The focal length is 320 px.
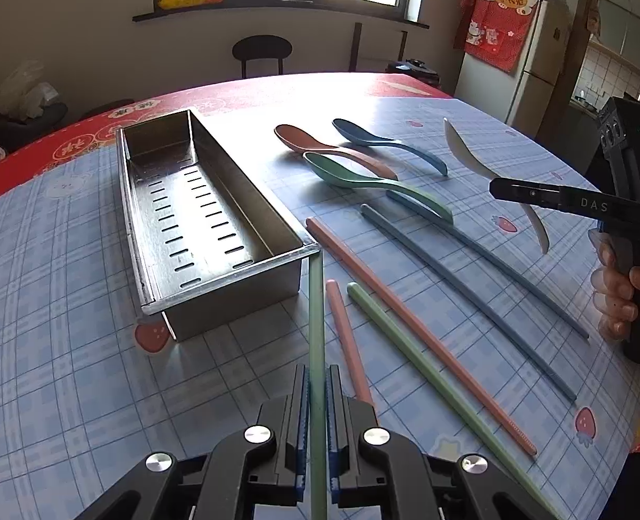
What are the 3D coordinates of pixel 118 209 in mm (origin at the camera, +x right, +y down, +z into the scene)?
(-182, -50, 247)

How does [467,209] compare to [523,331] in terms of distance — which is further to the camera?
[467,209]

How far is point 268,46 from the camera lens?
43.15 inches

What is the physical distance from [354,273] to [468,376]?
0.328 ft

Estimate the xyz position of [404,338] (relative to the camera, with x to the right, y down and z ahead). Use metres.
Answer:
(0.048, 0.044, 0.175)

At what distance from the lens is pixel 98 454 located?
0.110 m

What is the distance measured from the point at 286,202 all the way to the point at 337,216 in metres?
0.046

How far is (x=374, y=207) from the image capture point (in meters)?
0.275

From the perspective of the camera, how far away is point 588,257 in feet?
0.904

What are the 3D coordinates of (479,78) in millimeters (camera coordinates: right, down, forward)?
(969, -1138, 1560)

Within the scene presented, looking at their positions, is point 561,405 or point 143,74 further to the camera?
point 143,74

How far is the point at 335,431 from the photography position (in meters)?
0.077

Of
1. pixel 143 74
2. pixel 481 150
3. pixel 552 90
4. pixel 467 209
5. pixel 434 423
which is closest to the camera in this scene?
pixel 434 423

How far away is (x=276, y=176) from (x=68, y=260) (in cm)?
20.3

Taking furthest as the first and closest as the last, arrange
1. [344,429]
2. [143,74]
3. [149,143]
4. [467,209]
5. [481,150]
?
[143,74] > [481,150] > [149,143] > [467,209] > [344,429]

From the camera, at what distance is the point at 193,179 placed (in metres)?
0.282

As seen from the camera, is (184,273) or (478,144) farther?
(478,144)

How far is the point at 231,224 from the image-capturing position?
238 mm

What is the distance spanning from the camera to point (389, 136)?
40.3 centimetres

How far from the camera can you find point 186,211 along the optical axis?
24.7 cm

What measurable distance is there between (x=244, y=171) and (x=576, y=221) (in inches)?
16.44

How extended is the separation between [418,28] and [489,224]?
1.827m

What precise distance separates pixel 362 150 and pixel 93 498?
1.291ft
